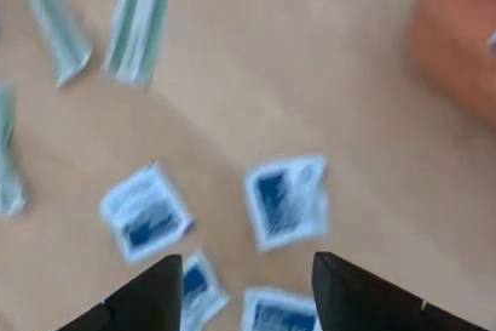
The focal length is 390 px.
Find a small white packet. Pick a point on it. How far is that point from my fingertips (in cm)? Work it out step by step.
Where the fingertips would meet: pixel (246, 268), depth: about 10.9 cm
Small white packet: pixel (143, 211), depth: about 24.6 cm
Forward = object depth - fingertip depth = 24.6 - 10.9 = 13.7 cm
Right of the fingertips: about -5.1 cm
Down from the fingertips: about -1.2 cm
Distance = sqrt(forward^2 + right^2 + down^2) = sqrt(13.7^2 + (-5.1)^2 + (-1.2)^2) = 14.7 cm
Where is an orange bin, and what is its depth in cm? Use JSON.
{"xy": [466, 9], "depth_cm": 20.6}
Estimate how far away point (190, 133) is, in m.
0.240
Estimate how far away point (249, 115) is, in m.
0.233
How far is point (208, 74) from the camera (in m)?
0.238
